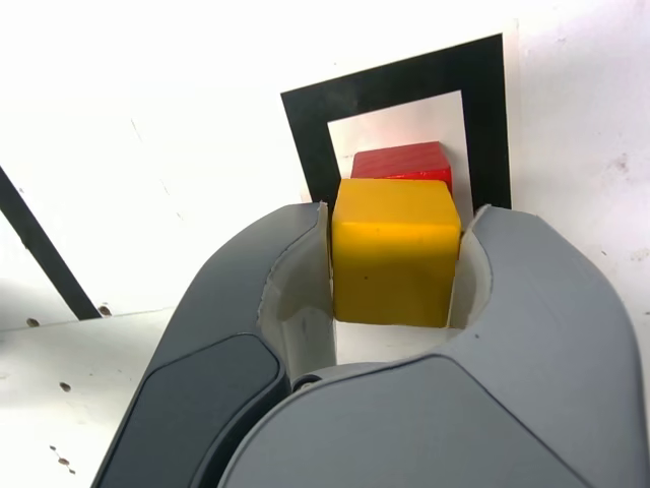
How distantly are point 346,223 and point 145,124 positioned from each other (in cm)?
14.3

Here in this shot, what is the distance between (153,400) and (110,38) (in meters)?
0.183

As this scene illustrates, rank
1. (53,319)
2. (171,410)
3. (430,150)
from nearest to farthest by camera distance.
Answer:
(171,410) → (430,150) → (53,319)

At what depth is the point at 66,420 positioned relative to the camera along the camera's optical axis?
0.344 meters

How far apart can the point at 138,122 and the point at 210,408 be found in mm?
180

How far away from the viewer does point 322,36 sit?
0.171 m

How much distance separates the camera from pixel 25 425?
1.171 ft

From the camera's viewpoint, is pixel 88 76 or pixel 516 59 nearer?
pixel 516 59

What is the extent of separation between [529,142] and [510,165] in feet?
0.041

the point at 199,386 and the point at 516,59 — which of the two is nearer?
the point at 199,386

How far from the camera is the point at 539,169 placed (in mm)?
186

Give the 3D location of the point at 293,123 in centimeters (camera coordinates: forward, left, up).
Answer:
(19.1, 1.4, 5.8)

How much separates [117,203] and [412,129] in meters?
0.168

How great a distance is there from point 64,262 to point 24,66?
11.8 cm

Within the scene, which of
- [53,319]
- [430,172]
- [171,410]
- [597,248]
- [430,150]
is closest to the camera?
[171,410]

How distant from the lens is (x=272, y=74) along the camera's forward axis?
181 millimetres

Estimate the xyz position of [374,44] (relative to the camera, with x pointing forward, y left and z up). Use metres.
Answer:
(0.170, -0.023, 0.086)

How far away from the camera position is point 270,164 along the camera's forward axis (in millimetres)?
203

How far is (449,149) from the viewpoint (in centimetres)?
18.7

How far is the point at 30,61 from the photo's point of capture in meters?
0.193

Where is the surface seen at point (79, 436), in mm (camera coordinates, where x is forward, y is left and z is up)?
(355, 219, -174)

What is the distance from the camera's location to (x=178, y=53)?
18.2cm
